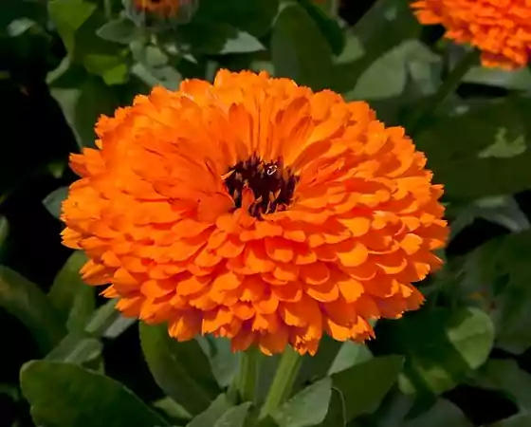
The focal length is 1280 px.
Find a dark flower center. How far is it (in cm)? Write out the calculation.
Position in the image: (262, 184)
Edges: (227, 176), (292, 193)
Apparent span = sqrt((292 - 227)^2 + (193 - 176)^2) = 67 px
True span ≈ 1.2 cm
Depth = focal length * true span / apparent span = 1280 * 1.2 / 67 = 22.9 cm
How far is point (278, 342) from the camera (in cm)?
21.7
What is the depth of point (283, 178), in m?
0.239
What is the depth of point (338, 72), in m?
0.340
